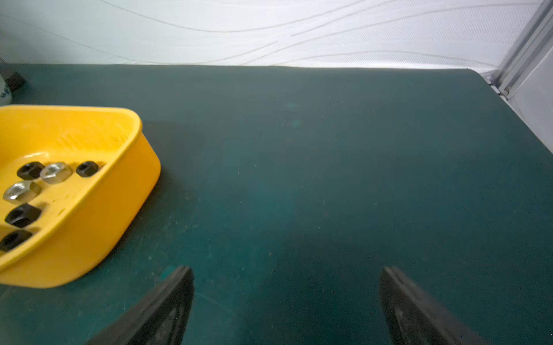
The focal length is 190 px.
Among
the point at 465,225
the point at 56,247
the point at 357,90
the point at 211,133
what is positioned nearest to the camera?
the point at 56,247

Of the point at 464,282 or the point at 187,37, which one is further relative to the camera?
the point at 187,37

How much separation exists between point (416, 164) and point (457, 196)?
0.157 ft

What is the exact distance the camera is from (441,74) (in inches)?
14.34

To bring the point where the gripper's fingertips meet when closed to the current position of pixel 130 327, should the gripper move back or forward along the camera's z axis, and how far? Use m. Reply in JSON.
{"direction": "back", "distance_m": 0.035}

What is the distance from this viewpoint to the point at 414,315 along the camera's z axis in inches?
2.83

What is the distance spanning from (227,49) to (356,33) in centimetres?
27.0

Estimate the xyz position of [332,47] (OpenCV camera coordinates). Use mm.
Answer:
(104, -225, 383)

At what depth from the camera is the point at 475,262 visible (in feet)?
0.522

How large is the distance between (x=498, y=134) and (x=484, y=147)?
0.040 meters

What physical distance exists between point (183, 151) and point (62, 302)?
0.169 metres

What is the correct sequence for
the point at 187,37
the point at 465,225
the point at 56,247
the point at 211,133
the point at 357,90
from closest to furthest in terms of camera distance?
1. the point at 56,247
2. the point at 465,225
3. the point at 211,133
4. the point at 357,90
5. the point at 187,37

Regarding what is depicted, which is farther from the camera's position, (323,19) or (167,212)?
(323,19)

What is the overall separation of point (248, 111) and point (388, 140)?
210 millimetres

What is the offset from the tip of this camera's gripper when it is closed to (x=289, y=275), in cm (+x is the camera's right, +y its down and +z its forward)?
(0.8, 3.2, 6.5)

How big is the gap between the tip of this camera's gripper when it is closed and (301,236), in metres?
0.089

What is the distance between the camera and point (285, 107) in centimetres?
31.7

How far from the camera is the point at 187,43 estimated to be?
1.459 feet

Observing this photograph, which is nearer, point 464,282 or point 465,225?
point 464,282

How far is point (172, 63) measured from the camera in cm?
48.2

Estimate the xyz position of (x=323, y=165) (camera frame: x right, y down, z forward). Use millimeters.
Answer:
(53, -5, 234)

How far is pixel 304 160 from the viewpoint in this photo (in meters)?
0.242

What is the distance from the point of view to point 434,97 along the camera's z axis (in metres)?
0.315

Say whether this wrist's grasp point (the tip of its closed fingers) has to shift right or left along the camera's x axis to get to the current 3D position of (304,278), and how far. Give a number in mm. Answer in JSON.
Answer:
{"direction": "right", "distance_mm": 20}

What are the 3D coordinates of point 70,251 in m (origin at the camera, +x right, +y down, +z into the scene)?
(-0.165, 0.061, 0.153)

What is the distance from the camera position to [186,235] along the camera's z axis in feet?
0.617

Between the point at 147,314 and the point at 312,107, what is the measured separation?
300 millimetres
